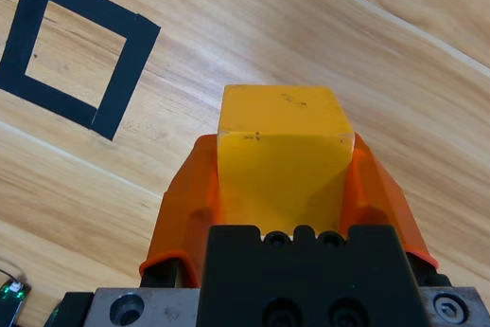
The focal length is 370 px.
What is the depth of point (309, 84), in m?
0.285
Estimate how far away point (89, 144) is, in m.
0.305
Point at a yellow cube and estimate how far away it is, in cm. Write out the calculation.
Pixel: (286, 136)
Edge pixels: (218, 159), (350, 159)
Apparent size = 350 - 218 = 132 px
True size ≈ 4.3 cm
Depth = focal length * true size / apparent size = 370 * 4.3 / 132 = 12.1 cm
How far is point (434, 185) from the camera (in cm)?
30.9
